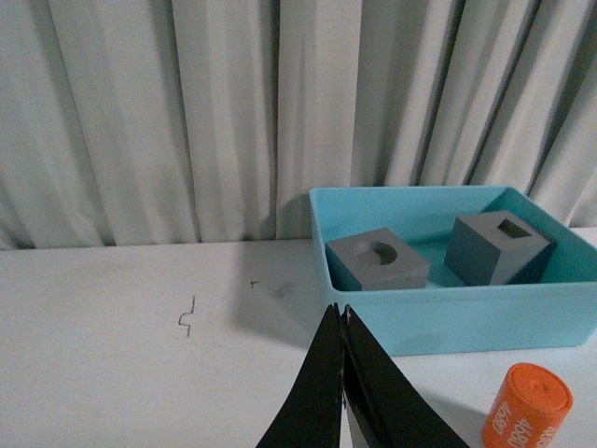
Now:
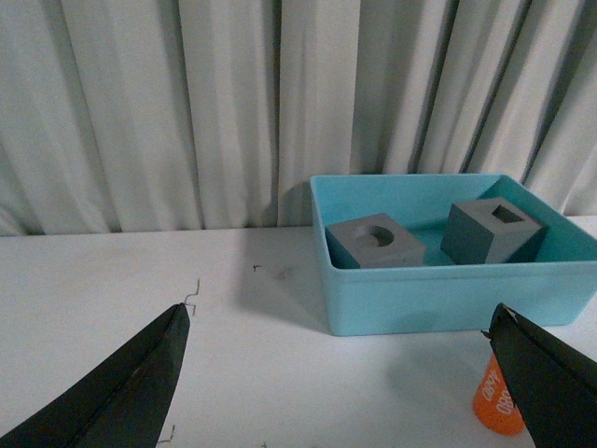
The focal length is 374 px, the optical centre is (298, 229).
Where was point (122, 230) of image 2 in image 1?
[115, 243]
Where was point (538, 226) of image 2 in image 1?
[546, 241]
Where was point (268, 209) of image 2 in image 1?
[266, 221]
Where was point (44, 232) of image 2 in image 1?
[34, 246]
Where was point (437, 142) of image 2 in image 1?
[441, 152]
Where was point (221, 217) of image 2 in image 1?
[218, 229]
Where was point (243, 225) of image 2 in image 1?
[241, 238]
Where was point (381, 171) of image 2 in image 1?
[384, 181]
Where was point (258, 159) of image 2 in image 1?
[256, 169]
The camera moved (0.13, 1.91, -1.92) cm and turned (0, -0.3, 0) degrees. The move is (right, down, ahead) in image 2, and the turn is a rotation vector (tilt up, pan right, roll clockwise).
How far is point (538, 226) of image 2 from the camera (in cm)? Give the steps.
Match in image 1: (546, 241)
Lens distortion: small
Without the rotation = (546, 241) rotated by (0, 0.3, 0) degrees = (549, 241)
Parallax in y = 241 − 226 = 15 px
Pixels from centre = 241 − 229 = 12 px
Depth = (focal length × move down − pixels from centre × move ahead) ÷ parallax = (374 × 1.91 − 12 × (-1.92)) ÷ 15 = (714.34 − (-23.04)) ÷ 15 = 737.38 ÷ 15 = 49.2 cm
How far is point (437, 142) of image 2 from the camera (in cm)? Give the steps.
Match in image 1: (441, 152)
Lens distortion: small
Without the rotation = (441, 152) rotated by (0, 0.3, 0) degrees = (443, 152)
Parallax in y = 152 − 142 = 10 px
Pixels from centre = 152 − 229 = -77 px
Depth = (focal length × move down − pixels from centre × move ahead) ÷ parallax = (374 × 1.91 − (-77) × (-1.92)) ÷ 10 = (714.34 − 147.84) ÷ 10 = 566.5 ÷ 10 = 56.6 cm
